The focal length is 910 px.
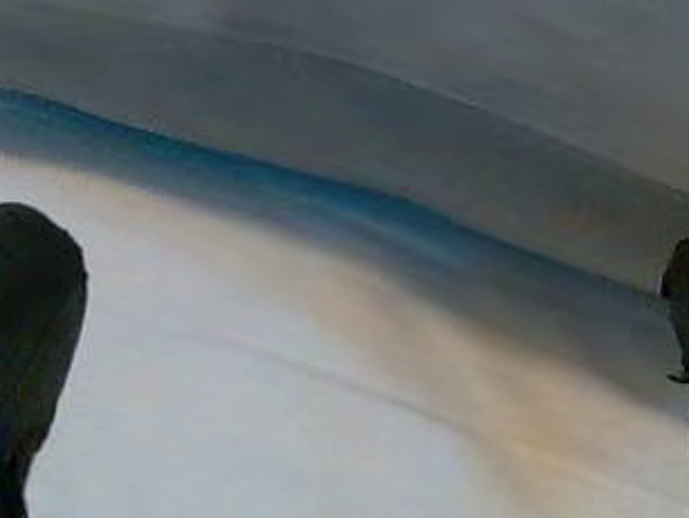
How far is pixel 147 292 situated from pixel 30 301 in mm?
225

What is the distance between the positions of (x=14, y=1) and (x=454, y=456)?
197 mm

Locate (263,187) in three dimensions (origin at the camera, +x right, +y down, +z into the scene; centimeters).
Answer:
(-3.0, -2.7, 34.2)

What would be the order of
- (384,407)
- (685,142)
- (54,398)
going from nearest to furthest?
(54,398), (685,142), (384,407)

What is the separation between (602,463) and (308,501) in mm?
89

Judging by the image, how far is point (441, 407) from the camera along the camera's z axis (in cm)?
29.1

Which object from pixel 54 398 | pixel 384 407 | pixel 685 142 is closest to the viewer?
pixel 54 398

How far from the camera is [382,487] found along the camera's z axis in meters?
0.275

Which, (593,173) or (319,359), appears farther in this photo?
(319,359)

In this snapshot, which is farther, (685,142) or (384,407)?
(384,407)

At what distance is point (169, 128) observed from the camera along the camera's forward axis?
31.2 centimetres

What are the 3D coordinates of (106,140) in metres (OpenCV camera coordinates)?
(-0.093, -0.046, 0.352)

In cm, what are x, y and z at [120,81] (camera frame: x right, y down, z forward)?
(-7.3, -5.8, 29.4)

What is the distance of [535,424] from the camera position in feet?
0.949

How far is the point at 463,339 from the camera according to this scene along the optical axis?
1.007 feet

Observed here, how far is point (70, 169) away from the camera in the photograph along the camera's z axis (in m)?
0.341

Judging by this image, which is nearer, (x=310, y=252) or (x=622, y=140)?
(x=622, y=140)

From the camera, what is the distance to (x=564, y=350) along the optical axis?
30.6cm

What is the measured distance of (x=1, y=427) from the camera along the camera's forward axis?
0.254ft

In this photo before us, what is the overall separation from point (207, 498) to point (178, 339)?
5.4 cm

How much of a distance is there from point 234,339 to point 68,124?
12.3 centimetres

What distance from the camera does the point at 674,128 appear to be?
0.728 ft

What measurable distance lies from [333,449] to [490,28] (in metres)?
0.132
